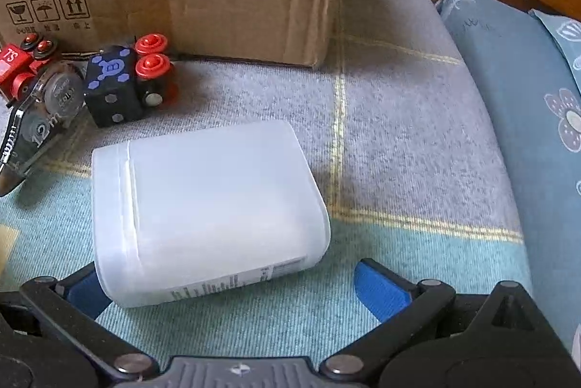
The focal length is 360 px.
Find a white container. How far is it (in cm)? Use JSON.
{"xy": [194, 214], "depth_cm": 11.3}
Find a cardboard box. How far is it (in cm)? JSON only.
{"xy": [224, 3], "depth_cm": 18.9}
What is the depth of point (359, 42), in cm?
25.0
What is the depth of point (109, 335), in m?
0.066
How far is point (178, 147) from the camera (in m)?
0.128
